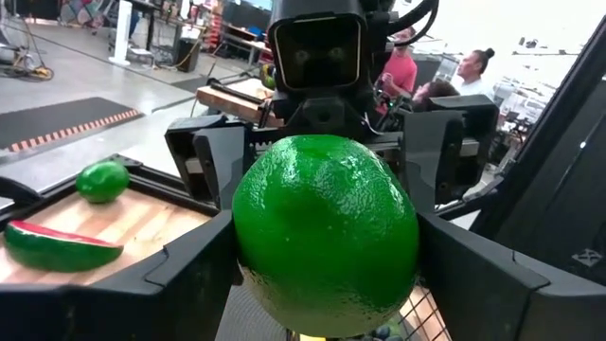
(1) Which of the spot at pixel 349,255 and the spot at pixel 333,55 is the camera farther from?
Solution: The spot at pixel 333,55
(2) Could you estimate how far the spot at pixel 160,140 is from the camera? Use cm.
Solution: Approximately 287.3 cm
(3) How far would I have to move to get from the spot at pixel 349,255 to the spot at pixel 138,33 in a straight line? Use cm.
Solution: Approximately 618.5 cm
(4) How far is it from the spot at pixel 262,250 over to the spot at pixel 333,55? Use cm.
Solution: Approximately 13.3 cm
(5) Roughly how far is the spot at pixel 138,17 from the spot at pixel 168,270 in the actual scene? Use cm.
Solution: Approximately 617.0 cm
(6) In terms of depth, which comes first from the camera: the spot at pixel 138,33 or the spot at pixel 168,270?
Solution: The spot at pixel 168,270
(7) Guess how far the spot at pixel 138,17 is from the lens. Use cm.
Solution: Approximately 497.9 cm
(8) What's the depth to the spot at pixel 262,250? Use cm.
Solution: Approximately 8.5 cm
